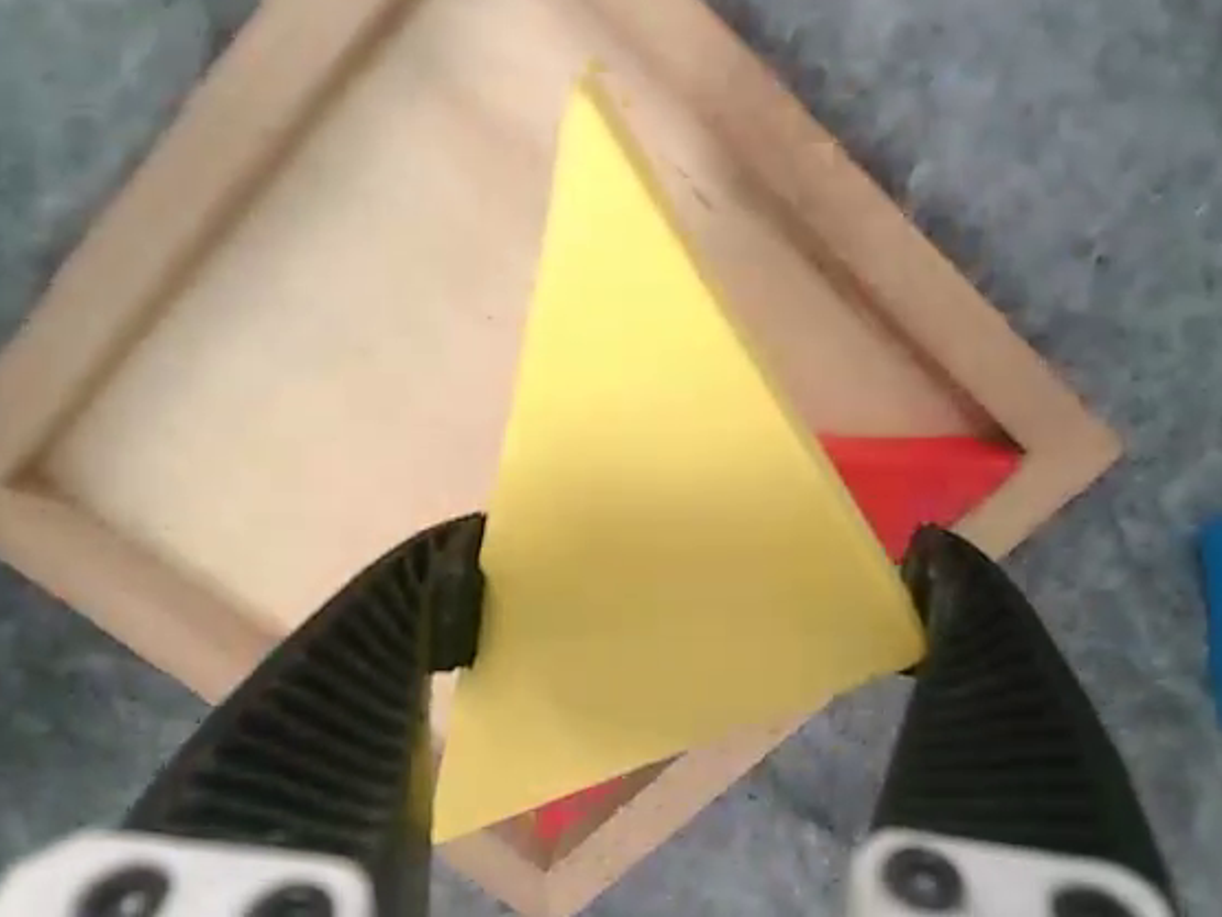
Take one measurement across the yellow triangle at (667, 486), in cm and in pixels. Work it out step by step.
Real size ≈ 4.1 cm
Opposite edges: (503, 456), (864, 524)
Size in the image = sqrt((864 - 503)^2 + (524 - 456)^2) = 367 px
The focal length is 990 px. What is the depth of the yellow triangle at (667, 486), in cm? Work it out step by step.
Distance from the camera = focal length * real size / size in the image = 990 * 4.1 / 367 = 11.1 cm
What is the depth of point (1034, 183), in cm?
13.5
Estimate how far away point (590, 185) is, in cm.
9.9
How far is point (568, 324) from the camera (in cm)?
10.5
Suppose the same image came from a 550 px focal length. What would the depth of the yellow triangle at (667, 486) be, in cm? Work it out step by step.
Distance from the camera = focal length * real size / size in the image = 550 * 4.1 / 367 = 6.1 cm
